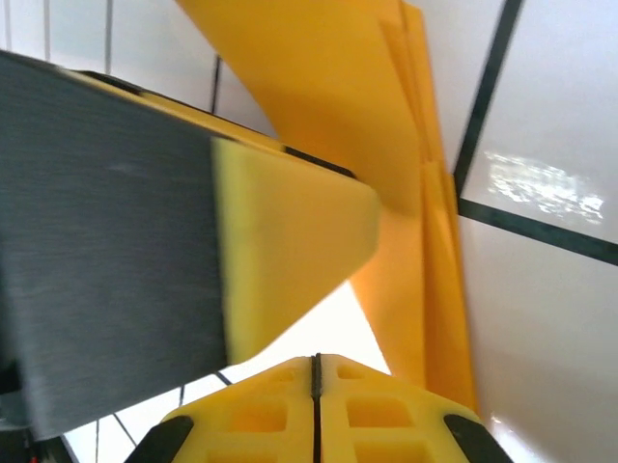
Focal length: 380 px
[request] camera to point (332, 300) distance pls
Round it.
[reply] 12 cm.
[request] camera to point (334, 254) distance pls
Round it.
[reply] 7 cm.
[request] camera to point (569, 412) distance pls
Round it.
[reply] 8 cm.
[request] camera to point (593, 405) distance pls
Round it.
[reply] 8 cm.
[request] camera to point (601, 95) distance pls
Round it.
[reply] 7 cm.
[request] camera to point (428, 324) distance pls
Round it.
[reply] 9 cm.
